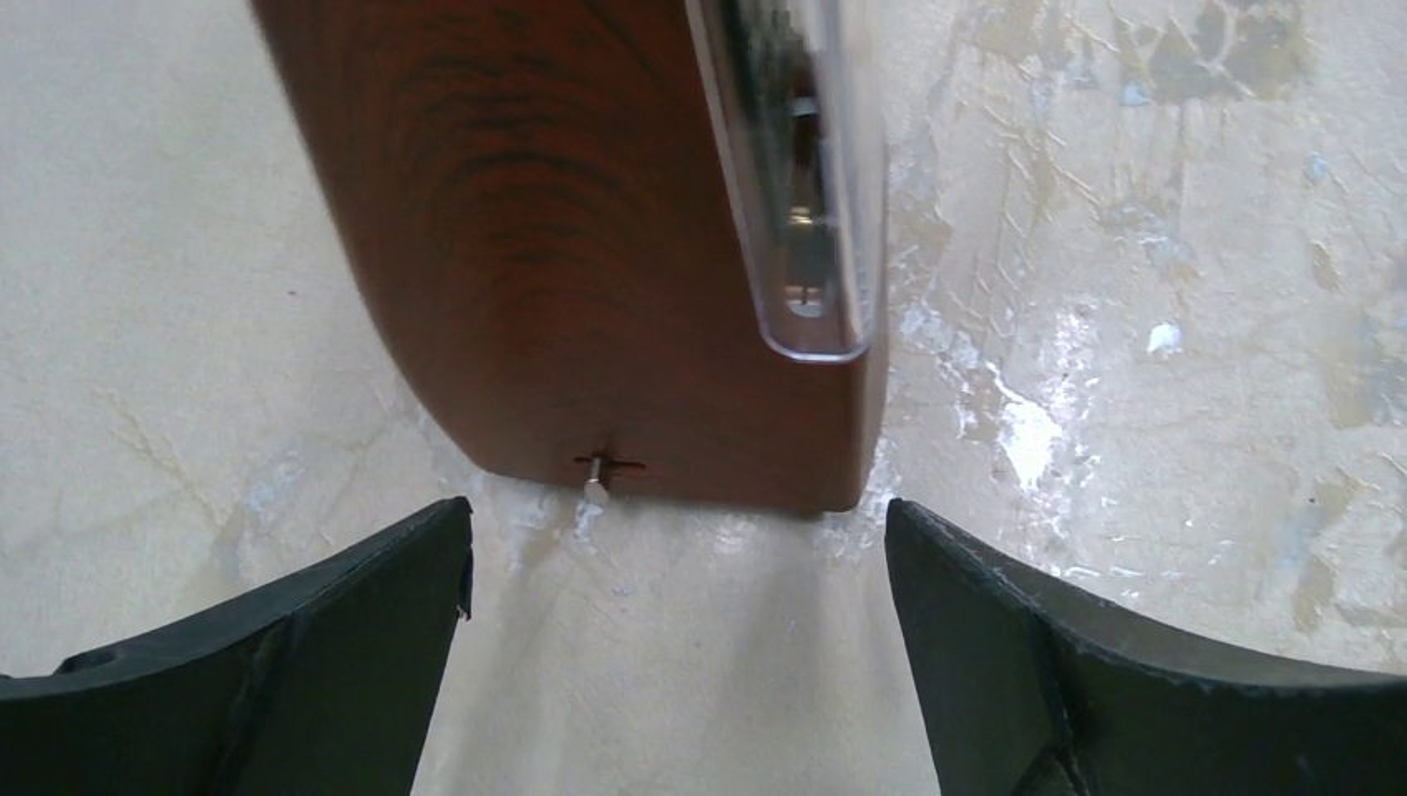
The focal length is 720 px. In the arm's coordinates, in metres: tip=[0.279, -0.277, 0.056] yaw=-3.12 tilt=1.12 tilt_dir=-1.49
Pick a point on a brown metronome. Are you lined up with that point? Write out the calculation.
Brown metronome: at (598, 161)
Going straight down, the gripper lands at: (704, 539)
Error right in the picture ≈ -0.002 m
Error up in the picture ≈ 0.045 m
Picture right, in the arm's axes = (cos(yaw), sin(yaw)) = (cos(-3.12), sin(-3.12)) = (-1.000, -0.022)
Picture up, in the arm's axes = (-sin(yaw), cos(yaw)) = (0.022, -1.000)
Move = error right · picture right + error up · picture up = -0.002 · (-1.000, -0.022) + 0.045 · (0.022, -1.000) = (0.003, -0.045) m
New position = tip + move = (0.279, -0.277) + (0.003, -0.045) = (0.282, -0.322) m
Length of the move = √(0.003² + (-0.045)²) = 0.045 m
Lined up (within 0.02 m)? 0.045 ≥ 0.02, so no
